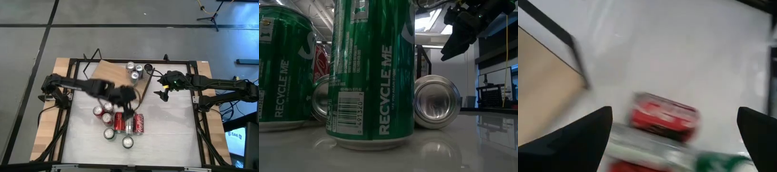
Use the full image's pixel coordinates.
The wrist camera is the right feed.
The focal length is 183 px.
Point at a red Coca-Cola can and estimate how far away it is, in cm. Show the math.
Location: (663, 116)
Opposite edges: (632, 107), (696, 127)
Span in pixels = √((696 − 632)² + (127 − 107)²) = 67 px
Physical span ≈ 11.1 cm
Depth = focal length × physical span ÷ span in pixels = 183 × 11.1 ÷ 67 = 30.3 cm
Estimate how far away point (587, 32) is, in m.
0.387
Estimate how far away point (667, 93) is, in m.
0.385
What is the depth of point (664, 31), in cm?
42.7
